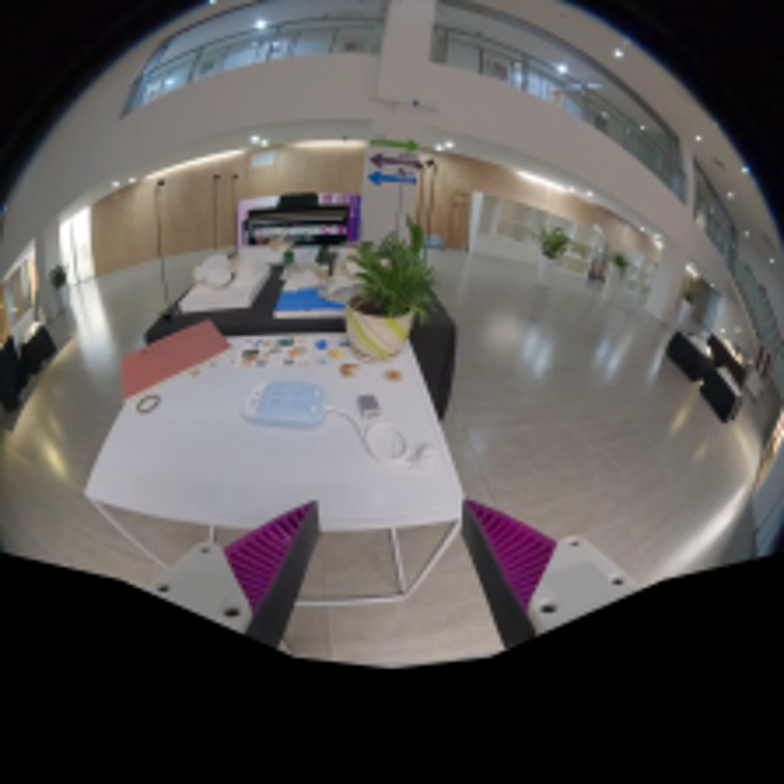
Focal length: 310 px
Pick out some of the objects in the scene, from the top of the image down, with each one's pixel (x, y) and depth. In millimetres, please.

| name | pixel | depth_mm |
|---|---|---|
| potted green plant | [554, 243] | 4201 |
| potted green plant | [617, 264] | 4506 |
| potted green plant | [397, 285] | 692 |
| red folder | [180, 351] | 770 |
| small colorful sticker | [250, 358] | 793 |
| light blue power strip | [292, 404] | 622 |

